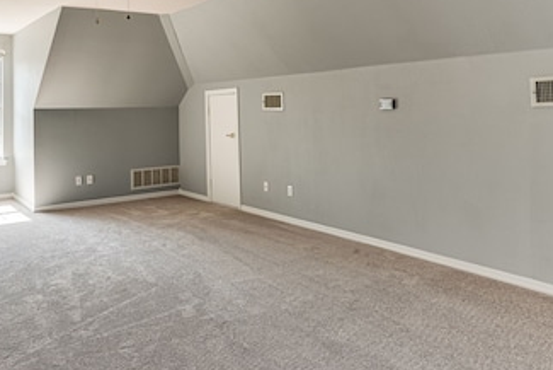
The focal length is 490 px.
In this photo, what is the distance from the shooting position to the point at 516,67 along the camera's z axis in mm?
4018

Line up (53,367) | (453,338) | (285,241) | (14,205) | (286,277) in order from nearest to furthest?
1. (53,367)
2. (453,338)
3. (286,277)
4. (285,241)
5. (14,205)

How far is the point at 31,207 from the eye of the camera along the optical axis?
650cm

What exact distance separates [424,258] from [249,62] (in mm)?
2951

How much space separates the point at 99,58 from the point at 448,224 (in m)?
4.49

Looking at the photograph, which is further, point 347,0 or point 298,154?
point 298,154

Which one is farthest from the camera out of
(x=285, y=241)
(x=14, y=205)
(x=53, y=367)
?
(x=14, y=205)

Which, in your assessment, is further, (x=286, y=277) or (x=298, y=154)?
(x=298, y=154)

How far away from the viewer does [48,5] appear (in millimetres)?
4968

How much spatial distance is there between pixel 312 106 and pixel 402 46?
137 centimetres

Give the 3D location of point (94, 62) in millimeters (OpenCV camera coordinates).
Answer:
(-2398, -1610, 6051)

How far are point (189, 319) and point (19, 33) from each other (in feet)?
17.6

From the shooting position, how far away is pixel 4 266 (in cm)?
429

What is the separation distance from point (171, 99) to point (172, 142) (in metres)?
0.72

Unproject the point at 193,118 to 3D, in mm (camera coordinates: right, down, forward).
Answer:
(-1323, -1053, 7526)

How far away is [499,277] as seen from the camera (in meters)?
4.34

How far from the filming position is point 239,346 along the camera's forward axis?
3052mm

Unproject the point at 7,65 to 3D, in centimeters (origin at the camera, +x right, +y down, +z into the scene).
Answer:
(-413, -181, 688)

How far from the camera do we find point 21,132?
6755 millimetres

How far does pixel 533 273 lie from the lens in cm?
416

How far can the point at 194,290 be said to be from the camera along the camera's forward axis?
391 centimetres

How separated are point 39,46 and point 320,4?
3.66m

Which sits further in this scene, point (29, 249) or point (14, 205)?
point (14, 205)
